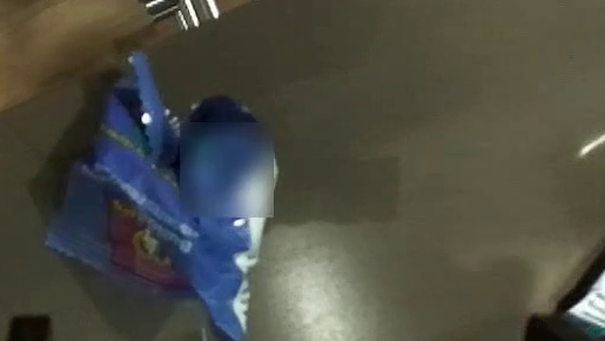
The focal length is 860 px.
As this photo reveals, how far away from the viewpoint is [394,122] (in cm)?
23.8

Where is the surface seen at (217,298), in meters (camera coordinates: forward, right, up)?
(0.198, -0.019, -0.029)

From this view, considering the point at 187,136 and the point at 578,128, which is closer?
the point at 187,136

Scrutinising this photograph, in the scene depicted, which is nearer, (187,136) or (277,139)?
(187,136)

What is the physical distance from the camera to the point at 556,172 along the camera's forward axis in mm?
247

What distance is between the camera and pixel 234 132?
0.638 feet

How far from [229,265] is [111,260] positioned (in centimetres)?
3.7

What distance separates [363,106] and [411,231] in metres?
0.036

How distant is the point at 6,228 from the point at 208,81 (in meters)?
0.067

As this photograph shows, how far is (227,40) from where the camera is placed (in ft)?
0.747

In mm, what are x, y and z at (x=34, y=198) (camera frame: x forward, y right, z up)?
(223, -71, -7)

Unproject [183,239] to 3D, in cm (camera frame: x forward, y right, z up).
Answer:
(19.3, -2.7, -1.5)

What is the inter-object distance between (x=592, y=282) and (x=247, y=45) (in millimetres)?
114

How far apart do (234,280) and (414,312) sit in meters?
0.067

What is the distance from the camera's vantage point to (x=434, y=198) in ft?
0.796

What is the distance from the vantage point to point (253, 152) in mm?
195

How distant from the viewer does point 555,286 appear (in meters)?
0.252

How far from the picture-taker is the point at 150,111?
209 mm

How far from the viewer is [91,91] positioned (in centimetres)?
21.9

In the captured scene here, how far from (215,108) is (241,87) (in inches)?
1.34
